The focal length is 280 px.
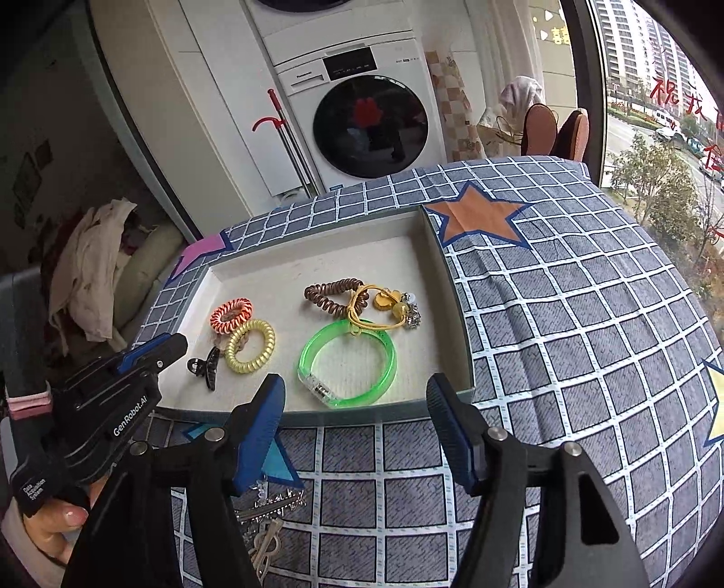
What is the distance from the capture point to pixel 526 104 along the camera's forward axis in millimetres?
558

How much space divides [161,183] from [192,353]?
0.987m

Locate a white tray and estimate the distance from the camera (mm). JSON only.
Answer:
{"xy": [447, 289], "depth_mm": 213}

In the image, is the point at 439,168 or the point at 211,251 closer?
the point at 439,168

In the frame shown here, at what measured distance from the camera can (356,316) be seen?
0.719 ft

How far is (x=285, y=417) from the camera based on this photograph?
6.80 inches

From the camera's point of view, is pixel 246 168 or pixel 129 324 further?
pixel 246 168

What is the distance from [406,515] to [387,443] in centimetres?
5.2

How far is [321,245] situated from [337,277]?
2.16 inches

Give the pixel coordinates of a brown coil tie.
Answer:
(328,290)

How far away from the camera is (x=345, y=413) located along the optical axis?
6.33 inches

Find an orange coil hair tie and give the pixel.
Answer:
(230, 315)

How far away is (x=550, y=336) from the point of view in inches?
6.87

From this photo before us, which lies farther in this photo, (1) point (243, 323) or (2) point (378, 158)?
(2) point (378, 158)

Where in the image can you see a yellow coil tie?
(250, 346)

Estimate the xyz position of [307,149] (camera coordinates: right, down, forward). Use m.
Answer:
(-0.210, -0.706, 1.076)

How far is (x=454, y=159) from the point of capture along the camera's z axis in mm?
1163

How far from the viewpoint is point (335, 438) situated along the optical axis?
0.597ft

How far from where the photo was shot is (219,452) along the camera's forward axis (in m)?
0.066

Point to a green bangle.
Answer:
(348,364)

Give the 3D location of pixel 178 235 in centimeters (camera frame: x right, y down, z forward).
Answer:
(-77.9, -32.4, 102.7)

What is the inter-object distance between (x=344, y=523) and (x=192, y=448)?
12.4 cm
